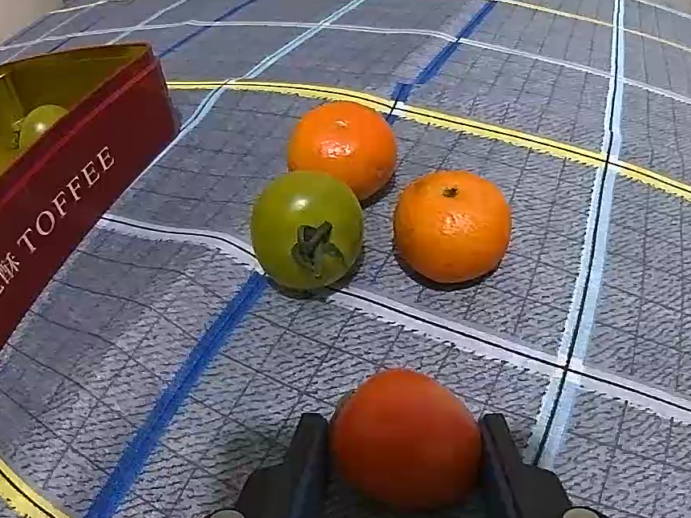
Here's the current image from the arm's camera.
Input: For this image, determine the depth of the green tomato at (308, 228). [meters]
Output: 0.138
Input: Width of the red tomato at (406, 439) greater than 0.06 meters?
Output: no
Input: Depth of the red tomato at (406, 439) from the viewer? [meters]
Output: 0.100
Input: How distant is the red tomato at (406, 439) from the green tomato at (308, 228)? [meters]
Output: 0.068
